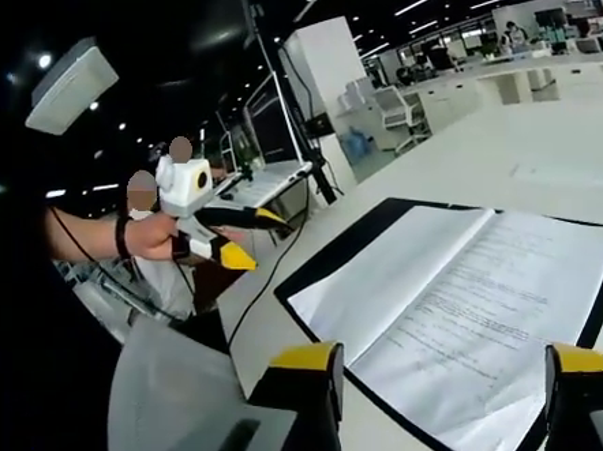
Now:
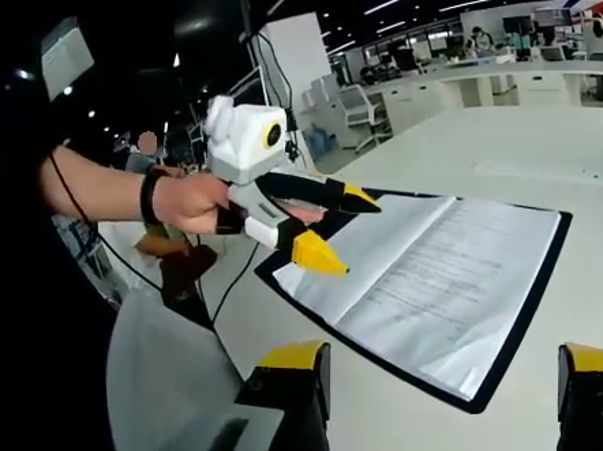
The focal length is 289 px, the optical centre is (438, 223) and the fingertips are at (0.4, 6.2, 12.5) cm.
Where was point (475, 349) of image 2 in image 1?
[508, 416]
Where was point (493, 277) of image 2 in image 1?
[537, 316]
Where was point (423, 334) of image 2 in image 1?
[448, 390]
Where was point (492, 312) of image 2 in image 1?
[534, 364]
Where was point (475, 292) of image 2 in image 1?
[515, 337]
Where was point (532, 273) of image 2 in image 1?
[585, 310]
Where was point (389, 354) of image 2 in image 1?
[407, 412]
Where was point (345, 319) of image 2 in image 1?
[361, 361]
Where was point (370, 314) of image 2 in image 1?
[388, 358]
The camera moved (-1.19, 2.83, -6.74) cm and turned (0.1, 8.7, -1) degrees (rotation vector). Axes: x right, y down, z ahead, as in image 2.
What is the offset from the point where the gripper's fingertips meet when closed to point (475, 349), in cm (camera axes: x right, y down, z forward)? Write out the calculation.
Match in image 1: (508, 416)
Lens distortion: too large to triangulate
Estimated depth ≈ 25.5 cm
Right of the camera ≈ 3.5 cm
Down from the camera ≈ 12.0 cm
Offset = (right, down, depth) − fingertips = (3.5, 12.0, 25.5) − (0.4, 6.2, 12.5) = (3.1, 5.8, 13.0) cm
Between the fingers? no
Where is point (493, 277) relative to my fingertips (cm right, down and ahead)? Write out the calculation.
Match in image 1: (537, 316)
Lens distortion: too large to triangulate
Estimated depth ≈ 33.5 cm
Right of the camera ≈ 6.5 cm
Down from the camera ≈ 6.4 cm
Offset = (right, down, depth) − fingertips = (6.5, 6.4, 33.5) − (0.4, 6.2, 12.5) = (6.1, 0.2, 21.0) cm
Between the fingers? no
